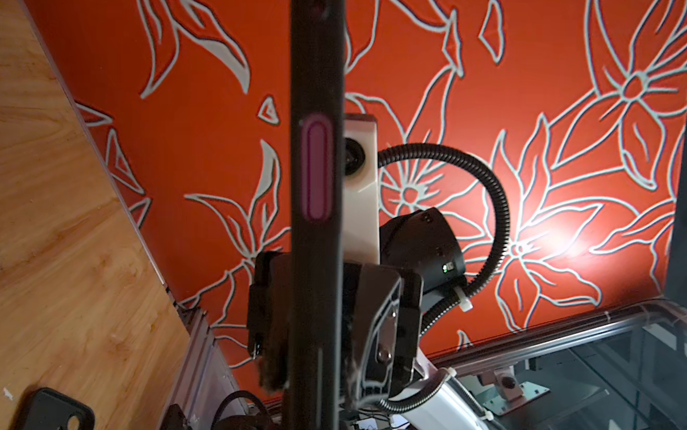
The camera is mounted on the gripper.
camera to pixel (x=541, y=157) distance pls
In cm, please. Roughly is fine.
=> 68 cm.
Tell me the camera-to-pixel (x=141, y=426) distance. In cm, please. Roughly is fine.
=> 40 cm.
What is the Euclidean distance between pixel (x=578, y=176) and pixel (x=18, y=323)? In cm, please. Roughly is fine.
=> 84 cm.
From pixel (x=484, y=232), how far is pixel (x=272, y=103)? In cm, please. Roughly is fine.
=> 45 cm.
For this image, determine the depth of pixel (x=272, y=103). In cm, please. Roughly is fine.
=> 58 cm.
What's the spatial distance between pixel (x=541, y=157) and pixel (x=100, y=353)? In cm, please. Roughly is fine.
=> 74 cm.
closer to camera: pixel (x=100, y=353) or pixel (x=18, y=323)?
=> Pixel (x=18, y=323).
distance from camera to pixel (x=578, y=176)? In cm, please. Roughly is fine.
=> 70 cm.
